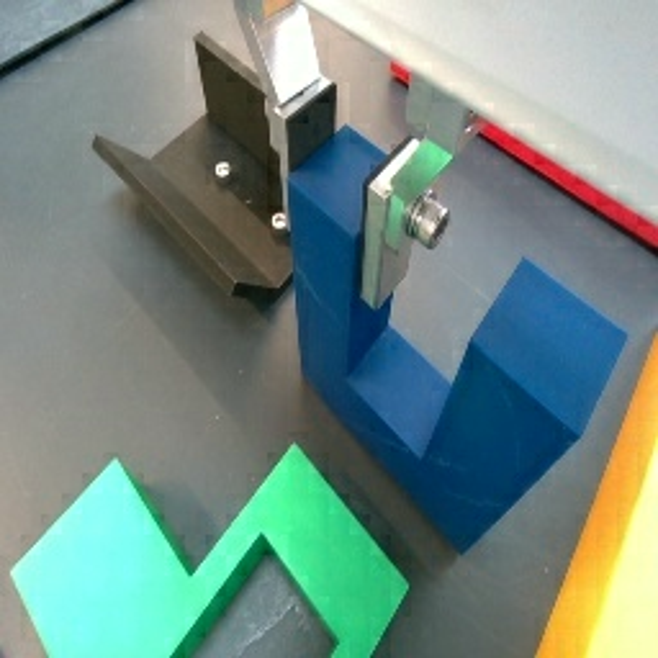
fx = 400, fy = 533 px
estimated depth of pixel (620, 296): 24.0 cm
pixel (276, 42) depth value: 12.0 cm
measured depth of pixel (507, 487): 12.5 cm
